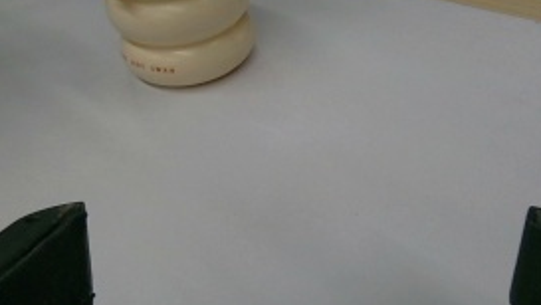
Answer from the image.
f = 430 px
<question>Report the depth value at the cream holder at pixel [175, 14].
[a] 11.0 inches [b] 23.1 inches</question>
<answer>a</answer>
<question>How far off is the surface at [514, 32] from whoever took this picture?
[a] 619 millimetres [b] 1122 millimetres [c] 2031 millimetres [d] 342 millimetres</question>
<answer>d</answer>
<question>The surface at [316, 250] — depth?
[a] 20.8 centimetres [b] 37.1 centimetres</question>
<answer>a</answer>
